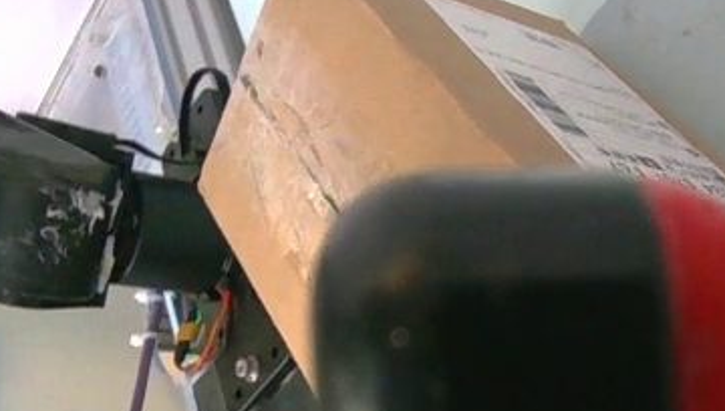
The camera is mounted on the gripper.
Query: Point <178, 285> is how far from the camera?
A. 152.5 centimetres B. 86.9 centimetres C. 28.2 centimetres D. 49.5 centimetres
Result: D
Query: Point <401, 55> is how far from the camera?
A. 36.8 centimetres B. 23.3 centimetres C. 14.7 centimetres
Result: B
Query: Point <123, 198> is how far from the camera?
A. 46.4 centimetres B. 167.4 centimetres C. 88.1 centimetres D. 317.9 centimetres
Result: A
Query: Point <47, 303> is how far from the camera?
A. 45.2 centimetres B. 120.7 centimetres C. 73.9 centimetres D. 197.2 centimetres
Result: A
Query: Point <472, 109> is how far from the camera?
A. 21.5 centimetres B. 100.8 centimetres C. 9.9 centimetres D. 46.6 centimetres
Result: A
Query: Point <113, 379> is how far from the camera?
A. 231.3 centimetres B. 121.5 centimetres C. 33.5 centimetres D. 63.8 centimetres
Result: D
